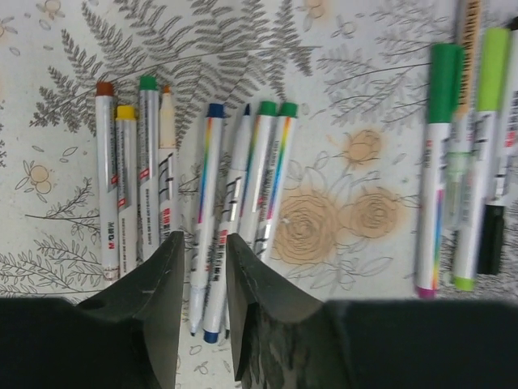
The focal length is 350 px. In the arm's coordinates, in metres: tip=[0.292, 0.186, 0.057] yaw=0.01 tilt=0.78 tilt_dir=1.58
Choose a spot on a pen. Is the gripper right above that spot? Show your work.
Pen: at (495, 44)
Where the gripper would land: (206, 224)
Offset right in the picture ≈ 0.151 m
Offset up in the picture ≈ 0.093 m
Picture right, in the arm's axes = (cos(yaw), sin(yaw)) = (cos(0.01), sin(0.01)) = (1.000, 0.010)
Picture up, in the arm's axes = (-sin(yaw), cos(yaw)) = (-0.010, 1.000)
Move = offset right × picture right + offset up × picture up = 0.151 × (1.000, 0.010) + 0.093 × (-0.010, 1.000) = (0.150, 0.095) m
Goal = tip + move = (0.292, 0.186) + (0.150, 0.095) = (0.442, 0.281) m
Length of the move = √(0.150² + 0.095²) = 0.178 m
Lined up (within 0.02 m)? 0.178 ≥ 0.02, so no
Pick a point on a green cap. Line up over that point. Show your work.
Green cap: at (447, 53)
Where the gripper would land: (206, 224)
Offset right in the picture ≈ 0.126 m
Offset up in the picture ≈ 0.089 m
Picture right, in the arm's axes = (cos(yaw), sin(yaw)) = (cos(0.01), sin(0.01)) = (1.000, 0.010)
Picture up, in the arm's axes = (-sin(yaw), cos(yaw)) = (-0.010, 1.000)
Move = offset right × picture right + offset up × picture up = 0.126 × (1.000, 0.010) + 0.089 × (-0.010, 1.000) = (0.125, 0.090) m
Goal = tip + move = (0.292, 0.186) + (0.125, 0.090) = (0.417, 0.276) m
Length of the move = √(0.125² + 0.090²) = 0.154 m
Already lined up (within 0.02 m)? 0.154 ≥ 0.02, so no
